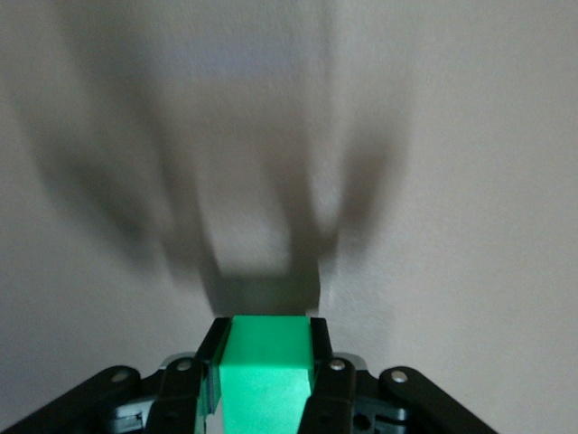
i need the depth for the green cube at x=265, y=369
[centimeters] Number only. 12.6
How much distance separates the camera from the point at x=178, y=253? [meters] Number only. 0.150
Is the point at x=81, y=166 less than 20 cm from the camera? yes
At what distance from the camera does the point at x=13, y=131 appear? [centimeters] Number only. 12.7
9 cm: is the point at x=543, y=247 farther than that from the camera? yes
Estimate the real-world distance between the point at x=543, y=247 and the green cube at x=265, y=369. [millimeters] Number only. 127
